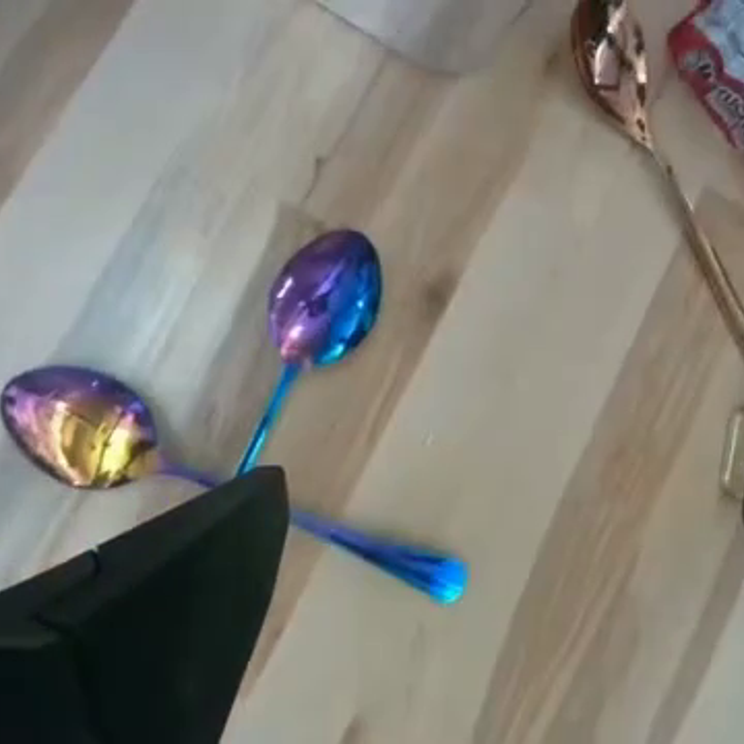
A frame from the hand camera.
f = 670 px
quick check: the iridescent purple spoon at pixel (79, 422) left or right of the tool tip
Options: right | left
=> left
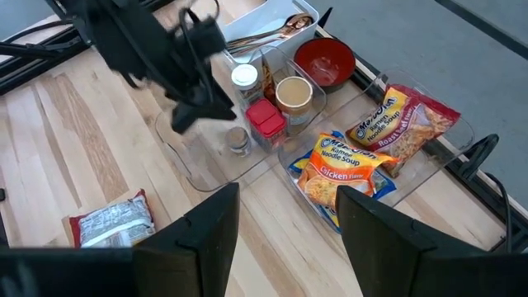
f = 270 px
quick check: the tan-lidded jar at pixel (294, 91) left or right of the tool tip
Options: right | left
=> right
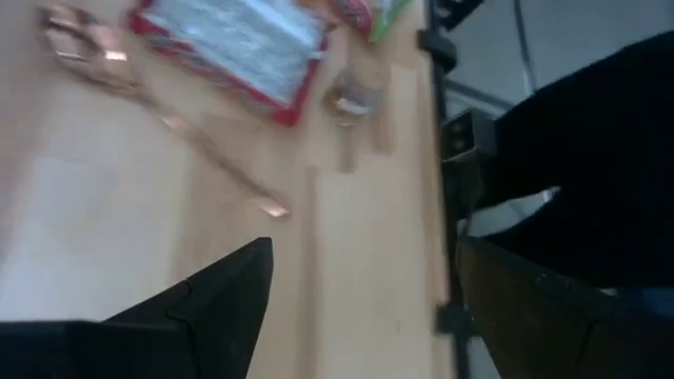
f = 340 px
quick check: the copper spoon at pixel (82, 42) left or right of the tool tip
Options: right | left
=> left
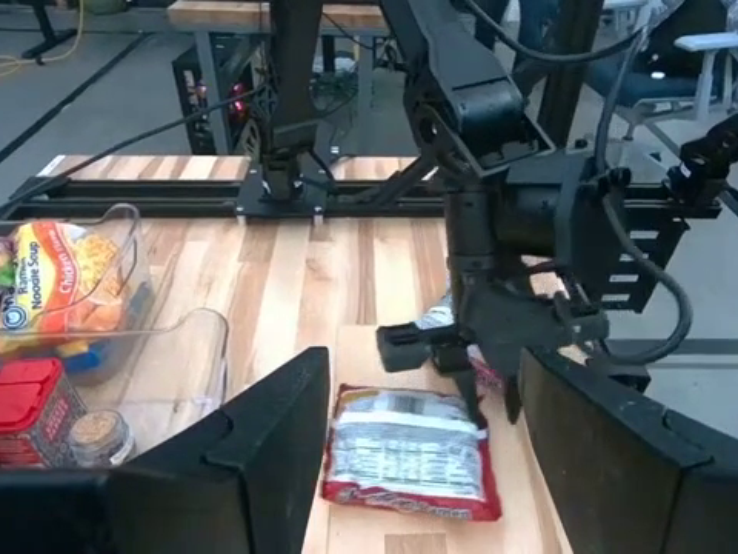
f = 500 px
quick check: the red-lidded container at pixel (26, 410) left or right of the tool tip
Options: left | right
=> left
